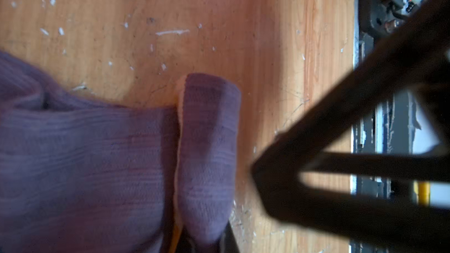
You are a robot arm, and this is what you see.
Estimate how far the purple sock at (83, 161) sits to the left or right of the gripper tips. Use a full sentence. The lateral offset of the purple sock at (83, 161) from the gripper fingertips is 0.051 metres left.
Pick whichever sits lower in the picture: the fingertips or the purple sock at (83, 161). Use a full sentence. In the picture, the fingertips appear lower than the purple sock at (83, 161).
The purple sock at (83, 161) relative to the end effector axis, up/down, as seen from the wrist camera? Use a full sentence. In the wrist view, the vertical jog that puts the tool tip in line with the purple sock at (83, 161) is 0.036 metres up.
